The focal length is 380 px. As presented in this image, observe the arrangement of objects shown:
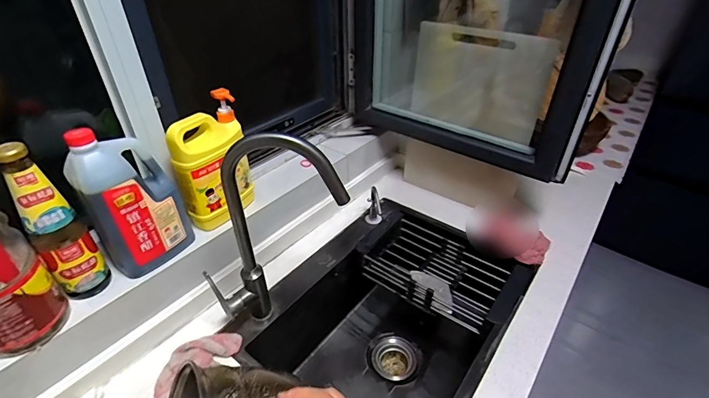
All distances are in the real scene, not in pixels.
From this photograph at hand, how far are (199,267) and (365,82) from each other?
2.121 ft

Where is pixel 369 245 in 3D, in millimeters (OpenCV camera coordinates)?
(37, 115, 938)

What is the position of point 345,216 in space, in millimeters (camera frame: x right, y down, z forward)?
(-25, 47, 1013)

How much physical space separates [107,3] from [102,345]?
1.822 feet

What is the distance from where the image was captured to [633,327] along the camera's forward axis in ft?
4.636

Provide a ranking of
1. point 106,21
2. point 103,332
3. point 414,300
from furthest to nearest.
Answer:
point 414,300, point 103,332, point 106,21

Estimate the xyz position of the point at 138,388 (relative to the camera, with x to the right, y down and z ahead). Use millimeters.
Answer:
(-364, 320, 640)

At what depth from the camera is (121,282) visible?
26.47 inches

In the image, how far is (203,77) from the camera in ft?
3.659

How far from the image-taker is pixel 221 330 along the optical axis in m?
0.741

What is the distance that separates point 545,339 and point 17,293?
0.857m

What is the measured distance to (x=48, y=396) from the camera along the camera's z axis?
59.1cm

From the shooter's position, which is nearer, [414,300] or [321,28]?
[414,300]

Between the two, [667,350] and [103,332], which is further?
[667,350]

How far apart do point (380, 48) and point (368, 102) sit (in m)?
0.144

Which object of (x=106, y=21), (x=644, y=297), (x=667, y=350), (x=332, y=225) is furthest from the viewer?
(x=644, y=297)

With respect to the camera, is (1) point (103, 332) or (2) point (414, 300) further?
(2) point (414, 300)

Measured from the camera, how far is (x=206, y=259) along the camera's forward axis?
2.435 feet

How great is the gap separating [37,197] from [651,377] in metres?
1.787

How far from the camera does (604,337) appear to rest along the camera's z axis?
1.413 m

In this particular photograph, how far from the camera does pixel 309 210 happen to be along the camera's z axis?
0.969 m

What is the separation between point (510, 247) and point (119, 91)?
34.09 inches

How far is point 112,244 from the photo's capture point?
0.619 m
